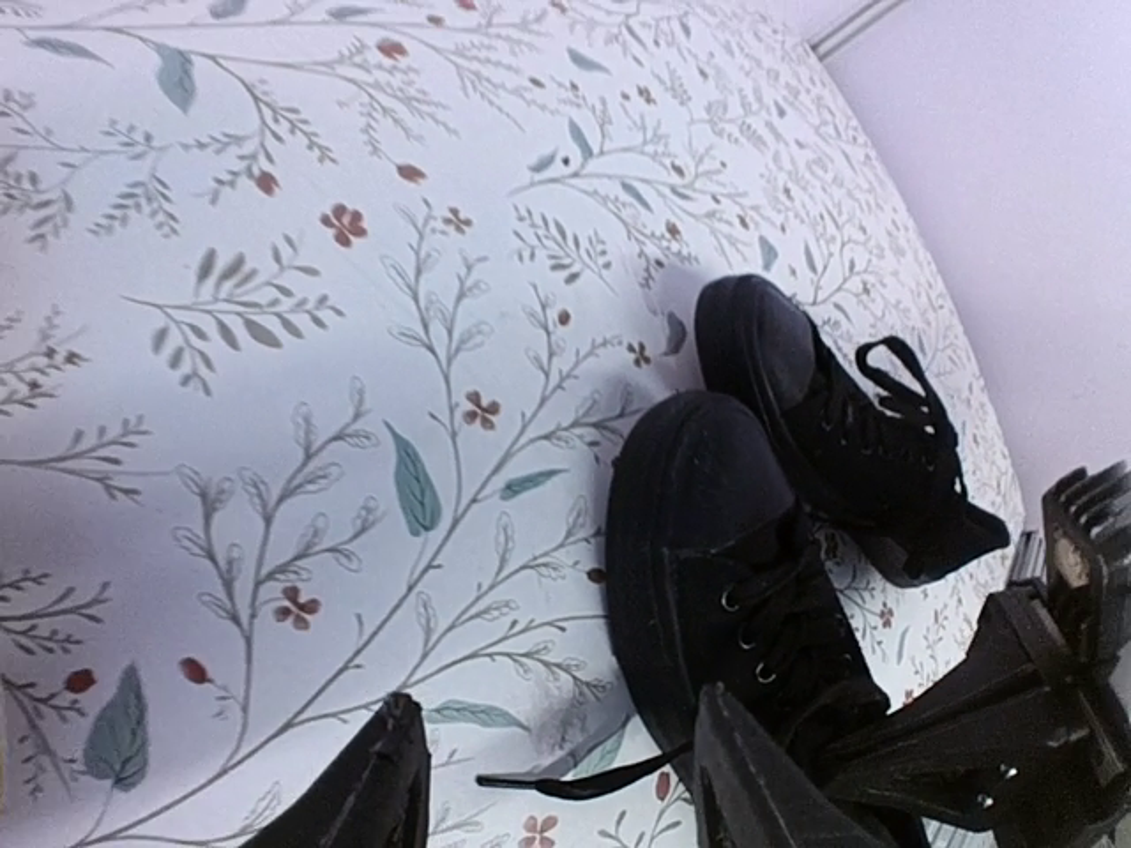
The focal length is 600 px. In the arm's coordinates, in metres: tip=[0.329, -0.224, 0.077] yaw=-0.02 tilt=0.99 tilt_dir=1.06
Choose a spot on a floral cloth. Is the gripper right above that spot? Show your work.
Floral cloth: at (356, 269)
Going straight down, the gripper lands at: (400, 688)
Gap right in the picture ≈ -0.028 m
Gap up in the picture ≈ 0.127 m
Picture right, in the arm's axes = (cos(yaw), sin(yaw)) = (cos(-0.02), sin(-0.02)) = (1.000, -0.020)
Picture up, in the arm's axes = (-sin(yaw), cos(yaw)) = (0.020, 1.000)
Move = gap right × picture right + gap up × picture up = -0.028 × (1.000, -0.020) + 0.127 × (0.020, 1.000) = (-0.025, 0.128) m
New position = tip + move = (0.329, -0.224) + (-0.025, 0.128) = (0.304, -0.096) m
Distance to move = √((-0.025)² + 0.128²) = 0.130 m
Lined up (within 0.02 m)? 0.130 ≥ 0.02, so no
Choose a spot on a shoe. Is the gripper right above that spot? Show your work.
Shoe: at (873, 469)
Going straight down, the gripper lands at: (400, 688)
Gap right in the picture ≈ 0.204 m
Gap up in the picture ≈ 0.086 m
Picture right, in the arm's axes = (cos(yaw), sin(yaw)) = (cos(-0.02), sin(-0.02)) = (1.000, -0.020)
Picture up, in the arm's axes = (-sin(yaw), cos(yaw)) = (0.020, 1.000)
Move = gap right × picture right + gap up × picture up = 0.204 × (1.000, -0.020) + 0.086 × (0.020, 1.000) = (0.206, 0.082) m
New position = tip + move = (0.329, -0.224) + (0.206, 0.082) = (0.535, -0.142) m
Distance to move = √(0.206² + 0.082²) = 0.222 m
Lined up (within 0.02 m)? 0.222 ≥ 0.02, so no
